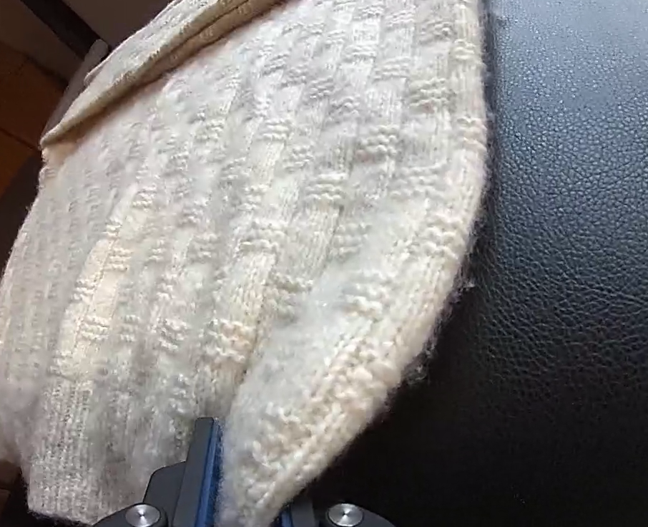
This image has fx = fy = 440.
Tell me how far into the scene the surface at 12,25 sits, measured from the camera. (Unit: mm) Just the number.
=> 1196
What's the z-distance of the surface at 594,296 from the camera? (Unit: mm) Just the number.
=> 98
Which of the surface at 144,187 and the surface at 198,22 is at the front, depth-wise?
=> surface at 144,187
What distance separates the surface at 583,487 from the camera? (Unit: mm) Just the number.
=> 79
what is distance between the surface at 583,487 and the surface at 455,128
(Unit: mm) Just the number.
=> 107
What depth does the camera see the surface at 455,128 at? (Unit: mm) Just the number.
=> 133
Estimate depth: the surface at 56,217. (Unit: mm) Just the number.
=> 314
